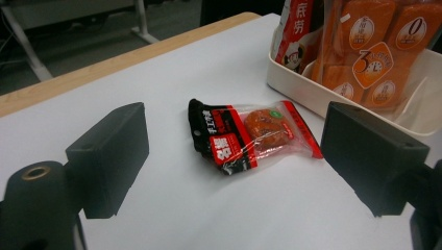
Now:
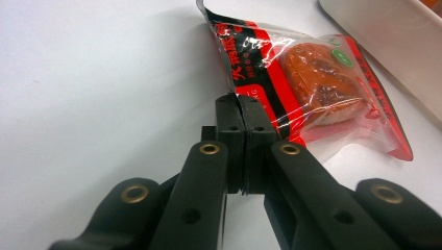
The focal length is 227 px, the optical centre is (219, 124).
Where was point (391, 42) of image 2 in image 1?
[307, 98]
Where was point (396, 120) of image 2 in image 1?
[310, 139]
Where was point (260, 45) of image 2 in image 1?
[232, 116]
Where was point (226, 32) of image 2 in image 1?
[215, 113]
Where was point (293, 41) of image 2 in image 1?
[249, 110]
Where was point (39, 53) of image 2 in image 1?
hidden
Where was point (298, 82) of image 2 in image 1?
[251, 129]
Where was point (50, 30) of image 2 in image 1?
hidden
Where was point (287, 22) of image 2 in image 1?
[250, 99]
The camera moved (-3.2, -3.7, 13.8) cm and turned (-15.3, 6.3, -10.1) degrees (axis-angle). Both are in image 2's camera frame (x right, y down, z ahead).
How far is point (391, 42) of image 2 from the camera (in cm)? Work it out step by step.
In image 1: (307, 98)
Lens distortion: small
With the camera's turn undone = (307, 98) rotated by (15.3, -6.3, 10.1) degrees = (292, 50)
Parallax in x = 292 - 391 = -99 px
Pixels from centre = 292 - 219 = 73 px
Depth = (focal length * move right - pixels from centre * move ahead) / parallax = (227 * (-3.2) - 73 * 13.8) / (-99) = (-726.4 - 1007.4) / (-99) = -1733.8 / (-99) = 17.5 cm
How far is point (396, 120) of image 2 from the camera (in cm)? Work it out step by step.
In image 1: (310, 139)
Lens distortion: small
With the camera's turn undone = (310, 139) rotated by (15.3, -6.3, 10.1) degrees = (284, 92)
Parallax in x = 284 - 396 = -112 px
Pixels from centre = 284 - 219 = 65 px
Depth = (focal length * move right - pixels from centre * move ahead) / parallax = (227 * (-3.2) - 65 * 13.8) / (-112) = (-726.4 - 897) / (-112) = -1623.4 / (-112) = 14.5 cm
